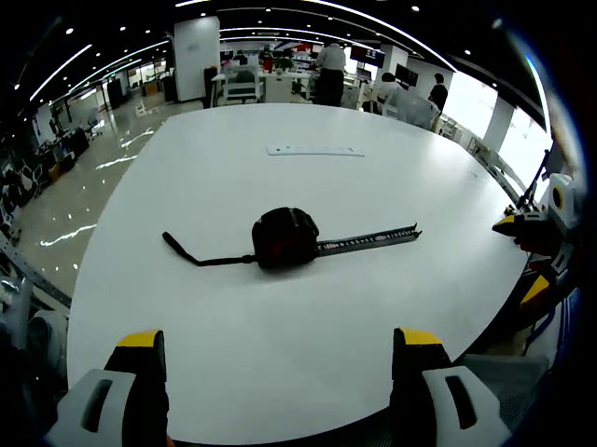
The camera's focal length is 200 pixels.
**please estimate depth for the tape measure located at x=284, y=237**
23.7 centimeters or so.

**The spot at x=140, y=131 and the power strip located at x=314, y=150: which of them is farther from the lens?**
I'd go with the spot at x=140, y=131.

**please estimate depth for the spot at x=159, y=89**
Around 365.8 centimeters.

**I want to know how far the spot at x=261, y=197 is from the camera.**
Maybe 36.8 centimeters.

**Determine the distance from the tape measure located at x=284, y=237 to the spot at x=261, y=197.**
Estimated: 15.7 centimeters.

